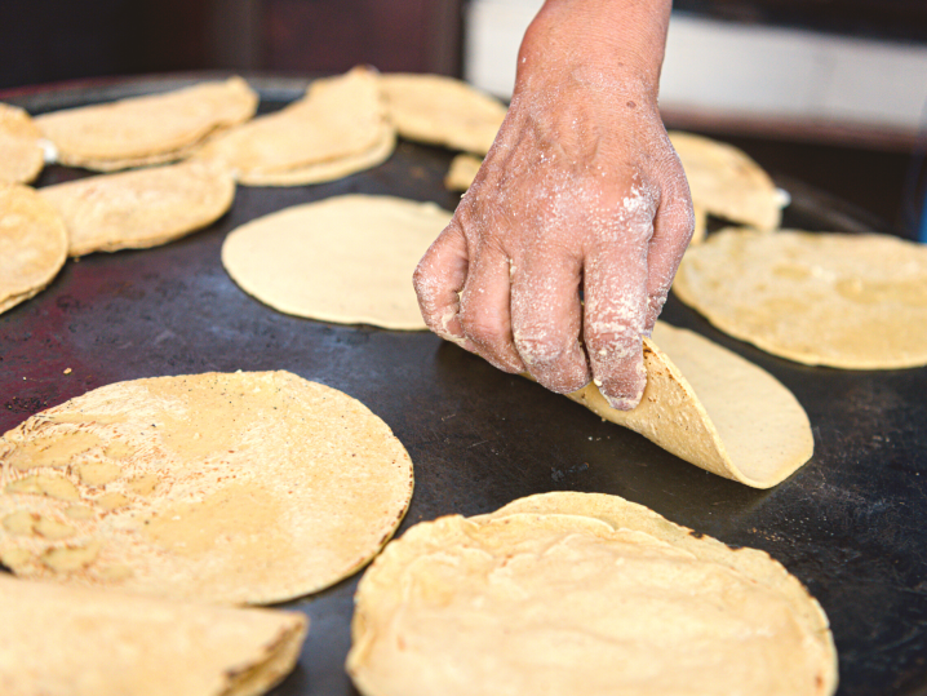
which is deeper the corn tortilla at (338, 260) or the golden brown tortilla at (714, 409)
Format: JSON
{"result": "corn tortilla"}

